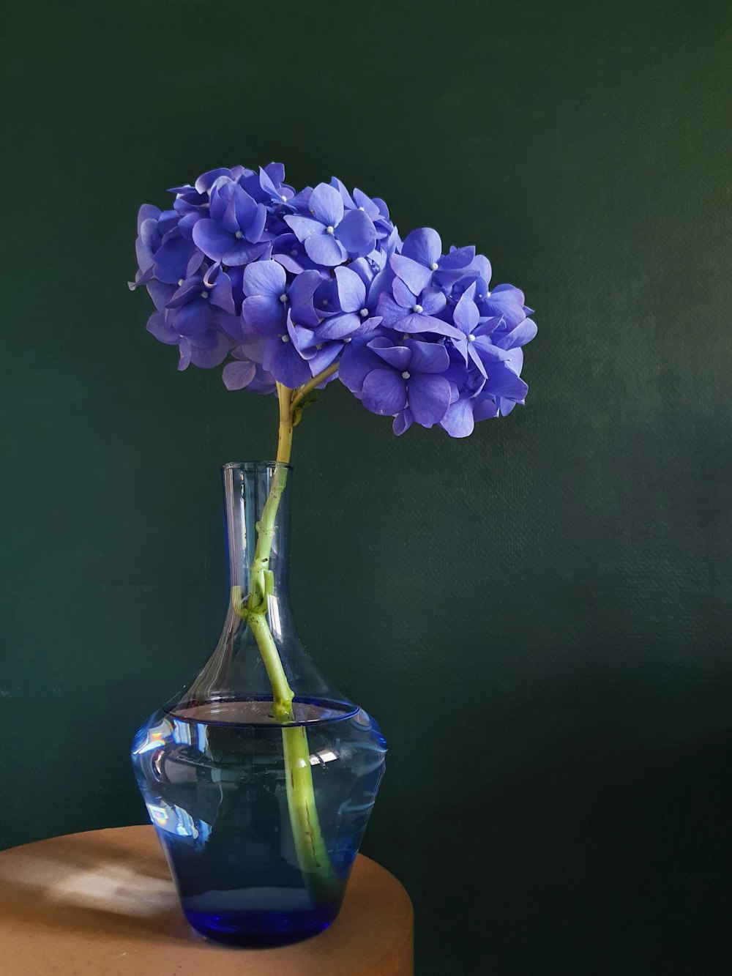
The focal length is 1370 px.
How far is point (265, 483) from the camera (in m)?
0.625
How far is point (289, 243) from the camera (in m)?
0.596
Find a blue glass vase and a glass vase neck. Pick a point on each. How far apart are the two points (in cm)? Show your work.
Blue glass vase: pixel (257, 764), depth ~ 58.3 cm
Glass vase neck: pixel (272, 583), depth ~ 62.6 cm
Gap across the image ~ 7.4 cm
Depth gap = 62.6 - 58.3 = 4.3 cm
Total distance = sqrt(gap across the image**2 + depth gap**2) = sqrt(7.4**2 + 4.3**2) = 8.6 cm
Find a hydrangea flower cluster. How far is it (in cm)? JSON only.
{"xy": [329, 301], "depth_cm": 58.4}
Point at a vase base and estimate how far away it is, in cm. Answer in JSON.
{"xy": [260, 928], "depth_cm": 59.3}
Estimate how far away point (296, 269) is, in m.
0.585
